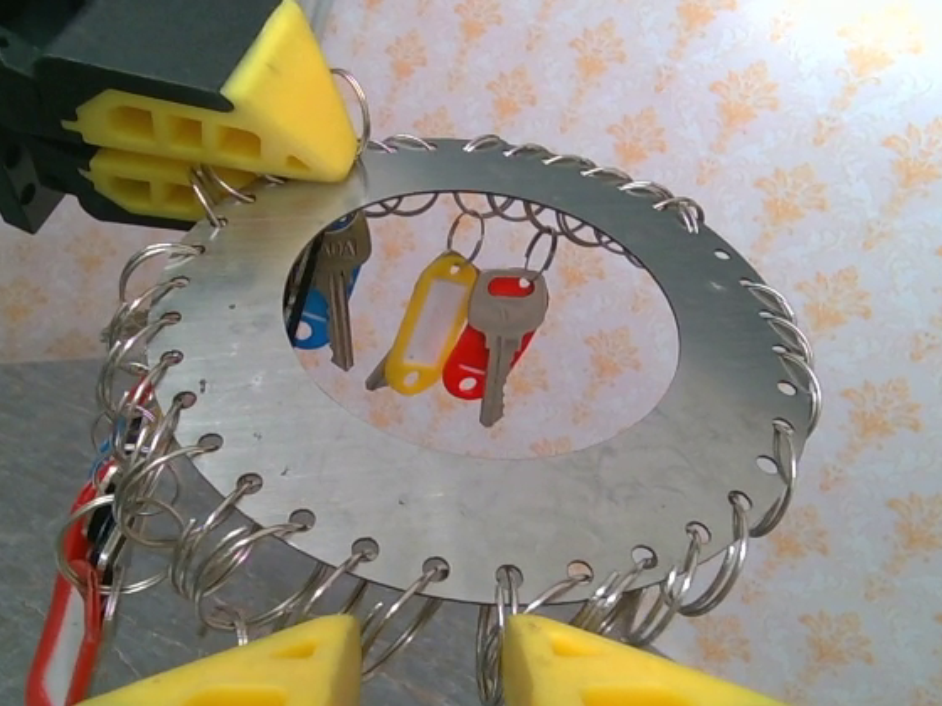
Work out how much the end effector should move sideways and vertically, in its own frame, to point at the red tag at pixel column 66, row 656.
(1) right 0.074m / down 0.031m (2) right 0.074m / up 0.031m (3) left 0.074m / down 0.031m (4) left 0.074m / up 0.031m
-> (3)
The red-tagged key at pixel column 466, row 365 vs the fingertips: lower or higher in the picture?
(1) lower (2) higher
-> (2)
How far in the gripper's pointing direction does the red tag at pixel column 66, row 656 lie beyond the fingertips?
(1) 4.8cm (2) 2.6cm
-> (2)
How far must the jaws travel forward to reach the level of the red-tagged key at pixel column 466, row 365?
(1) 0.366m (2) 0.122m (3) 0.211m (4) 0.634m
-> (2)
